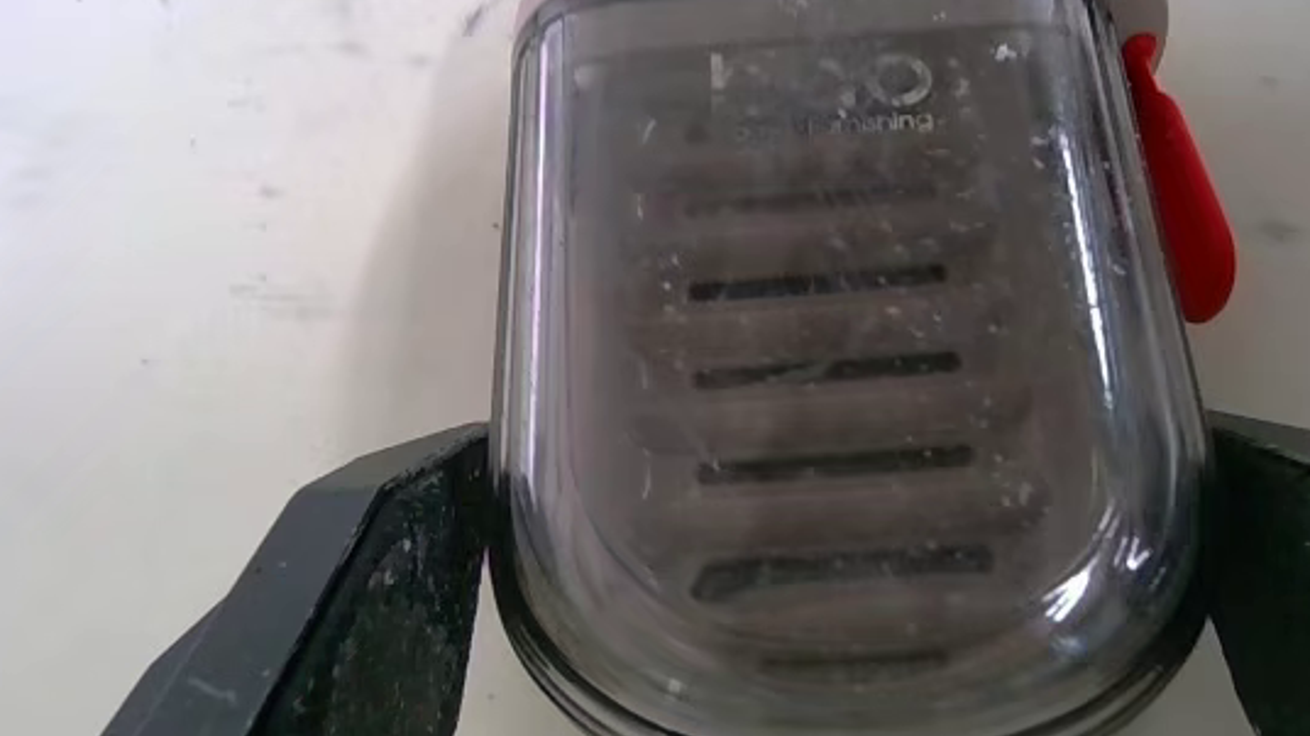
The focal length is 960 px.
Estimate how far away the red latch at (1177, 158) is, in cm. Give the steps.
Physical size ~ 3.2 cm
Opposite edges: (1146, 37), (1218, 314)
Apparent size = sqrt((1218 - 1146)**2 + (314 - 37)**2) = 286 px
Depth = focal length * physical size / apparent size = 960 * 3.2 / 286 = 10.7 cm
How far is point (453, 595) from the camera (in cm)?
8.9
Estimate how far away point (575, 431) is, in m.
0.09
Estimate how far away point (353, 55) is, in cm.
15.2
